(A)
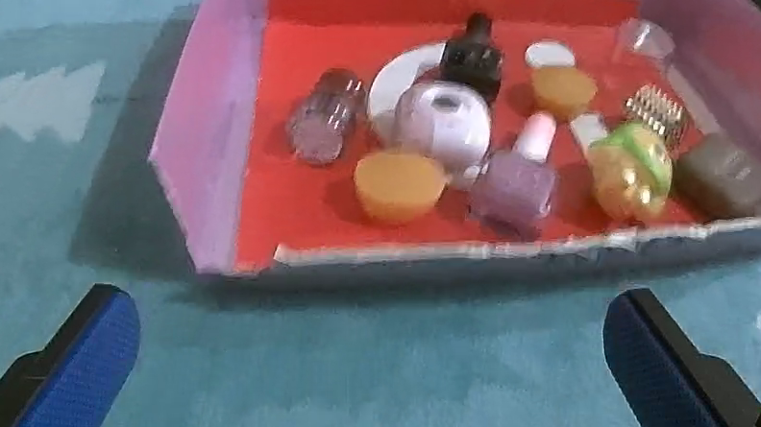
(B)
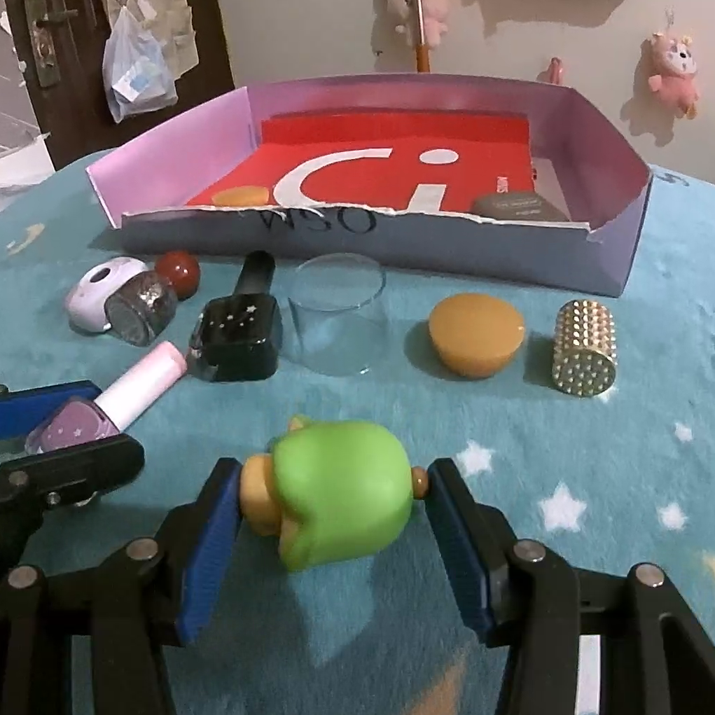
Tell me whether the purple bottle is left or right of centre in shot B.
left
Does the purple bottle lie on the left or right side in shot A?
right
